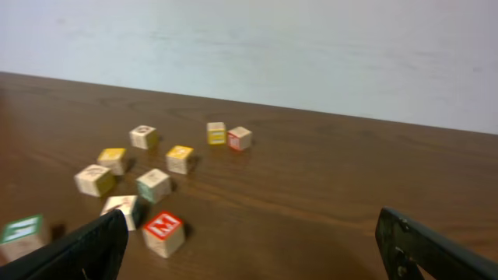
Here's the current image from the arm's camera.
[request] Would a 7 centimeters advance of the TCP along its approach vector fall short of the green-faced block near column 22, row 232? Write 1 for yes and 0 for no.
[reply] 1
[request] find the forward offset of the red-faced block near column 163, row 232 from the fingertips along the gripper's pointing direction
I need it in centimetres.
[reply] 12.4 centimeters
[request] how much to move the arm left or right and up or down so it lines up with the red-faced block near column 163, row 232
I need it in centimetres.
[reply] 8.7 centimeters to the left / 12.5 centimeters down
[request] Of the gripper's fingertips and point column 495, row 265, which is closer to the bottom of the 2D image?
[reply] point column 495, row 265
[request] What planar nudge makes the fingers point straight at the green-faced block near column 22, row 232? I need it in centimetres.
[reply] 22.8 centimeters to the left / 12.0 centimeters down
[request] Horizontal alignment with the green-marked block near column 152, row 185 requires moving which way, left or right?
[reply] left
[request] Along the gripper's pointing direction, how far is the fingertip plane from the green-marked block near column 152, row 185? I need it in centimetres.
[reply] 19.2 centimeters
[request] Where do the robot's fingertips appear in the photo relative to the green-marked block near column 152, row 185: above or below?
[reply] below
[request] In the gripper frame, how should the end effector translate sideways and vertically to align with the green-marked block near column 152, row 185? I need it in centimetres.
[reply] 11.9 centimeters to the left / 11.4 centimeters down
